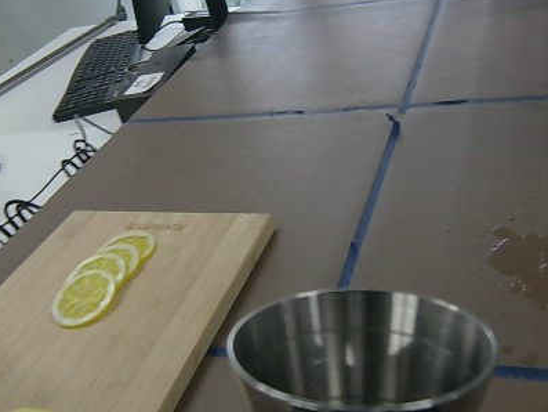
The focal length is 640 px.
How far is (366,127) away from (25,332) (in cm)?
42.6

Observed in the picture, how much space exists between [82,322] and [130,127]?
427mm

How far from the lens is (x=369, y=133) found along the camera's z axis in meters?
0.743

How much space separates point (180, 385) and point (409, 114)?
438 mm

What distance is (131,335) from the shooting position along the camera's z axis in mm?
522

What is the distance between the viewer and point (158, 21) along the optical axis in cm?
116.4

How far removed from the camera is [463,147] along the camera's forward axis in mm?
670

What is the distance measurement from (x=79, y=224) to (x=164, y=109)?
0.305m

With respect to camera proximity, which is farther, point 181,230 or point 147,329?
point 181,230

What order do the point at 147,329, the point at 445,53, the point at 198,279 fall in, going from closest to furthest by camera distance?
the point at 147,329
the point at 198,279
the point at 445,53

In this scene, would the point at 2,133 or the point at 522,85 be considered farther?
the point at 2,133

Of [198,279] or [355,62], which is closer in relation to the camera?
[198,279]

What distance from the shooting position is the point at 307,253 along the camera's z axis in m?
0.585

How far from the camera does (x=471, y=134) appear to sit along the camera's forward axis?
687 millimetres

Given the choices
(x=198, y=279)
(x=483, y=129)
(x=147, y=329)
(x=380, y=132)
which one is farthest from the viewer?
(x=380, y=132)

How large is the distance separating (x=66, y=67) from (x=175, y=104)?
28.44 inches

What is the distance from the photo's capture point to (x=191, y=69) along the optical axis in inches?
41.71

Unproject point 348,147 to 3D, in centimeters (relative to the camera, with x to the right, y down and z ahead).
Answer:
(8.5, -6.7, 72.7)

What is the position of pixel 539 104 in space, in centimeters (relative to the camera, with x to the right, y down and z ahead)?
(29.6, -11.4, 70.6)

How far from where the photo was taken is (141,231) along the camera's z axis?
644 mm

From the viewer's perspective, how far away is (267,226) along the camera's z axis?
611 millimetres

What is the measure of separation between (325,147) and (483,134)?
0.580 feet

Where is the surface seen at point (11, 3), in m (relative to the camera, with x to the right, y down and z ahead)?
(-0.949, -0.734, 2.390)
